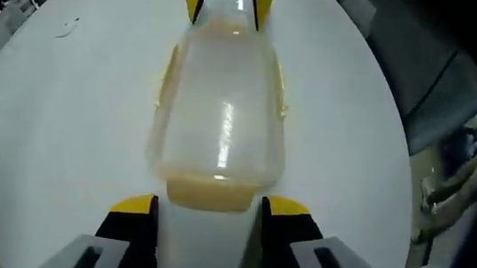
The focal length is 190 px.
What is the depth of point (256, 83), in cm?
18.2
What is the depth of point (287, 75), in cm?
18.7
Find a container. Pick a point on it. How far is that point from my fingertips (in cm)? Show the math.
Where the fingertips would meet: at (207, 183), depth ≈ 12.4 cm
Container: at (216, 148), depth ≈ 14.9 cm
Forward = object depth - fingertip depth = 14.9 - 12.4 = 2.5 cm
Right of the fingertips ≈ 0.7 cm
Down from the fingertips ≈ -2.0 cm
Straight-line distance = sqrt(forward^2 + right^2 + down^2) = sqrt(2.5^2 + 0.7^2 + (-2.0)^2) = 3.3 cm
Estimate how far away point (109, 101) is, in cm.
17.7
